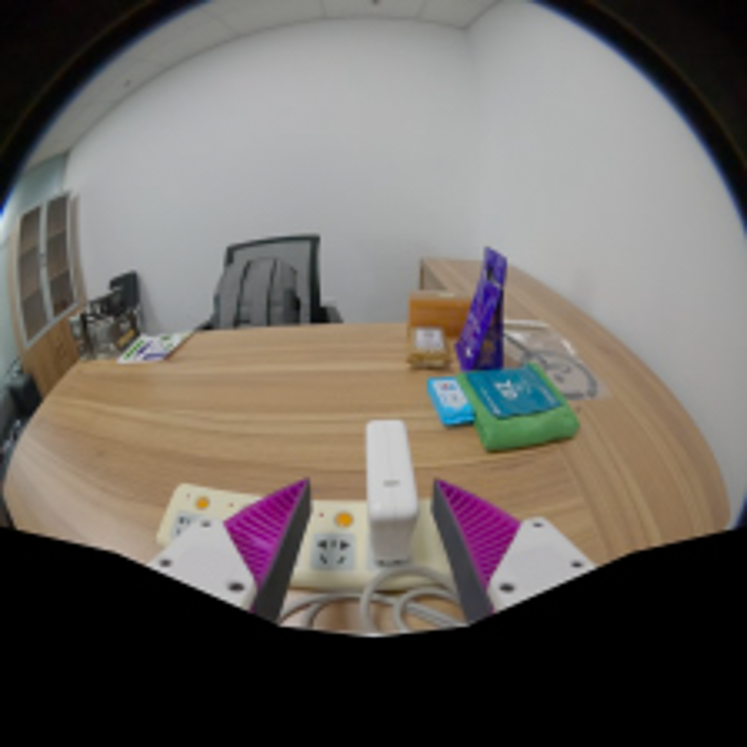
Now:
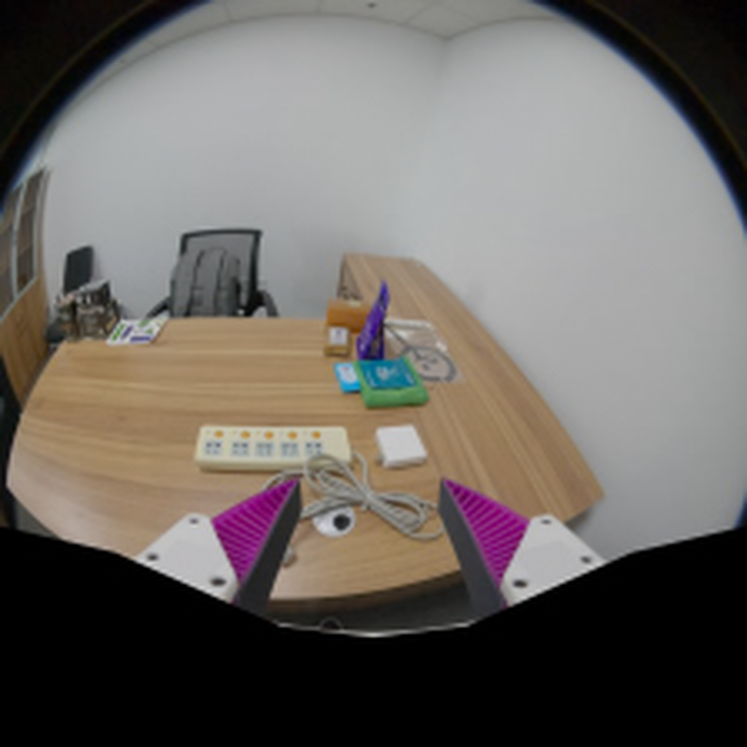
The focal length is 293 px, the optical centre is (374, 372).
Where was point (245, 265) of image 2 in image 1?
[303, 276]
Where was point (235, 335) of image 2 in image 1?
[276, 346]
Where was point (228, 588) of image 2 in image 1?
on the gripper
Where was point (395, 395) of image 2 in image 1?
[532, 424]
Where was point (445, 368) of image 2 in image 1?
[583, 379]
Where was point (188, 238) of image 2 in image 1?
[234, 250]
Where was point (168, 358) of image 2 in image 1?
[179, 378]
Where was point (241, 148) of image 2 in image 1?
[286, 156]
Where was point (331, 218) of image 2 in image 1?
[400, 225]
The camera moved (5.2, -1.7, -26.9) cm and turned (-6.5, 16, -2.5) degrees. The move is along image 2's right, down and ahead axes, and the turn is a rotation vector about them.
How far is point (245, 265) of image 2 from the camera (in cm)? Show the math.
Match in image 1: (303, 276)
Lens distortion: too large to triangulate
Estimated depth: about 117.4 cm
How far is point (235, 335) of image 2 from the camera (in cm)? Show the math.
Match in image 1: (276, 346)
Lens distortion: too large to triangulate
Estimated depth: about 72.6 cm
